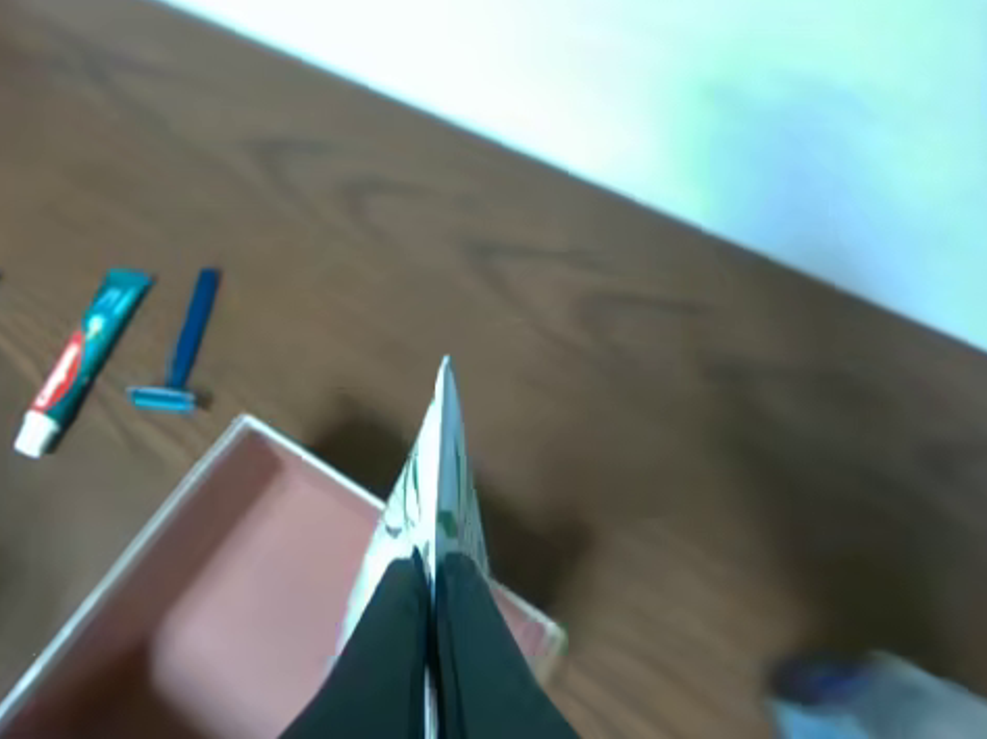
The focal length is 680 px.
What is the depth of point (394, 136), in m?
0.551
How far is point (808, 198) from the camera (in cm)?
43.1
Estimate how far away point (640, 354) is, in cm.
46.3
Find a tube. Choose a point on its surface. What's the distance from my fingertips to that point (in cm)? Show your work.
Where the fingertips would meet: pixel (427, 609), depth ≈ 9.5 cm
Tube: pixel (53, 409), depth ≈ 43.7 cm
Forward = object depth − fingertip depth = 43.7 − 9.5 = 34.2 cm
Right of the fingertips ≈ -24.5 cm
Down from the fingertips ≈ -0.4 cm
Straight-line distance = √(forward² + right² + down²) = √(34.2² + (-24.5)² + (-0.4)²) = 42.1 cm
